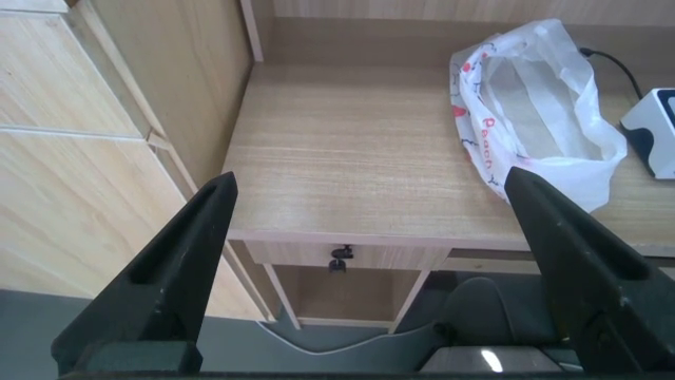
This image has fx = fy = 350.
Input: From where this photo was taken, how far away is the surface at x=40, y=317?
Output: 1086 mm.
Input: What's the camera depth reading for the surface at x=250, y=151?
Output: 491 mm.
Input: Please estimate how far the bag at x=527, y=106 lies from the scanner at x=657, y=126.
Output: 158 mm.
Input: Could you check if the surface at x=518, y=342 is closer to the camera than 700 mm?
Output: No.
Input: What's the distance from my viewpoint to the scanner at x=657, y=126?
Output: 462 mm.
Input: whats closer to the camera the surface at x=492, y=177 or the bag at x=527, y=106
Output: The surface at x=492, y=177.
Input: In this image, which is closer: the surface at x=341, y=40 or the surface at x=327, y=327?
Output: The surface at x=341, y=40.
